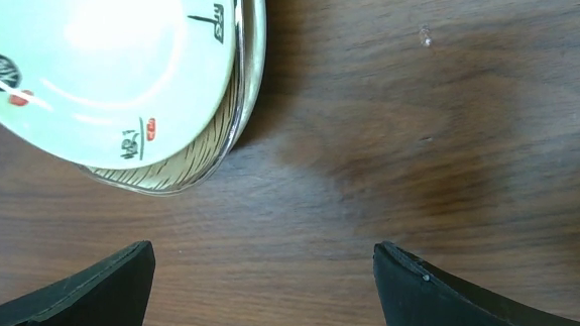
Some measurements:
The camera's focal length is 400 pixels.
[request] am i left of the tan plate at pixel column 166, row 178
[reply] No.
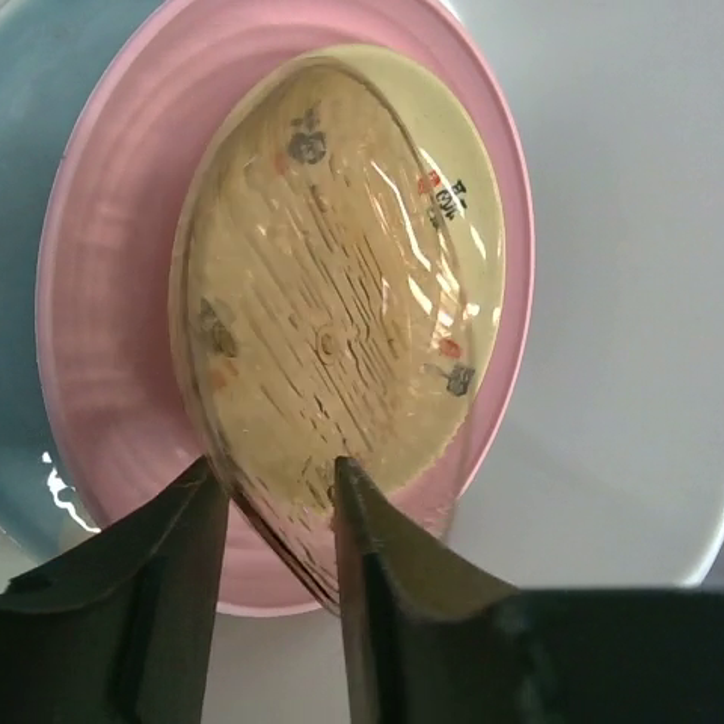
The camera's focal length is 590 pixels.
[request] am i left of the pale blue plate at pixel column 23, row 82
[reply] No.
